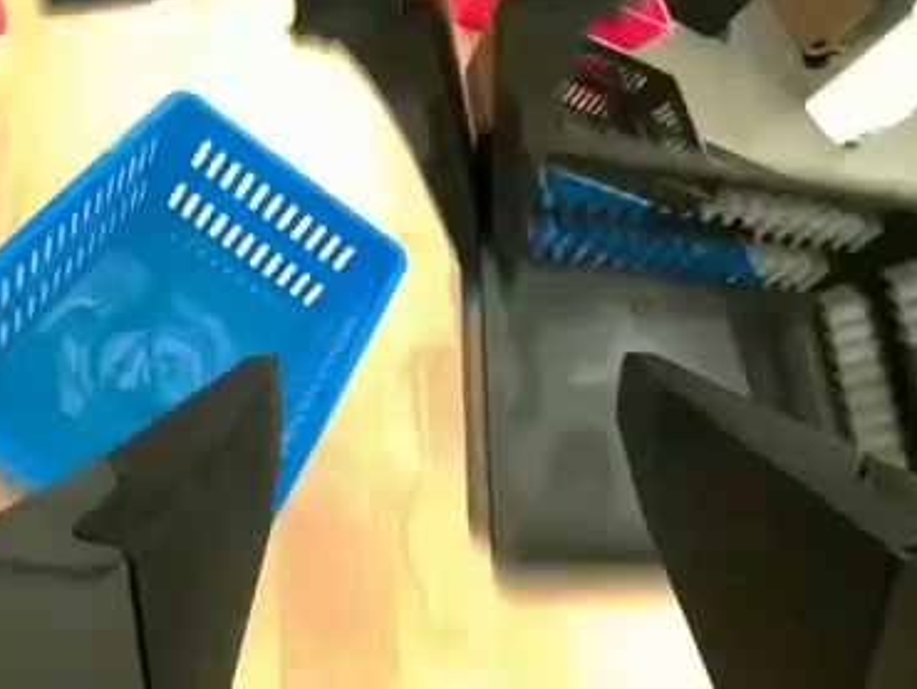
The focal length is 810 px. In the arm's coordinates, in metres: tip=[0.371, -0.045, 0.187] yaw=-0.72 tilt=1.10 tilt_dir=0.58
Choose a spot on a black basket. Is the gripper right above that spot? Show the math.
Black basket: pixel (588, 387)
Going straight down, the gripper lands at: (115, 660)
Offset right in the picture ≈ 0.100 m
Offset up in the picture ≈ 0.064 m
Picture right, in the arm's axes = (cos(yaw), sin(yaw)) = (cos(-0.72), sin(-0.72)) = (0.752, -0.659)
Picture up, in the arm's axes = (-sin(yaw), cos(yaw)) = (0.659, 0.752)
Move = offset right × picture right + offset up × picture up = 0.100 × (0.752, -0.659) + 0.064 × (0.659, 0.752) = (0.117, -0.018) m
New position = tip + move = (0.371, -0.045) + (0.117, -0.018) = (0.488, -0.063) m
Distance to move = √(0.117² + (-0.018)²) = 0.118 m
Lined up (within 0.02 m)? 0.118 ≥ 0.02, so no
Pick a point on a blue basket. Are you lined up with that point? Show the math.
Blue basket: pixel (147, 318)
Going straight down, the gripper lands at: (115, 660)
Offset right in the picture ≈ -0.013 m, after correcting for the viewing angle (in raw pixels, the point is right of the landing spot)
Offset up in the picture ≈ 0.119 m
Picture right, in the arm's axes = (cos(yaw), sin(yaw)) = (cos(-0.72), sin(-0.72)) = (0.752, -0.659)
Picture up, in the arm's axes = (-sin(yaw), cos(yaw)) = (0.659, 0.752)
Move = offset right × picture right + offset up × picture up = -0.013 × (0.752, -0.659) + 0.119 × (0.659, 0.752) = (0.069, 0.098) m
New position = tip + move = (0.371, -0.045) + (0.069, 0.098) = (0.440, 0.053) m
Distance to move = √(0.069² + 0.098²) = 0.120 m
Lined up (within 0.02 m)? 0.120 ≥ 0.02, so no
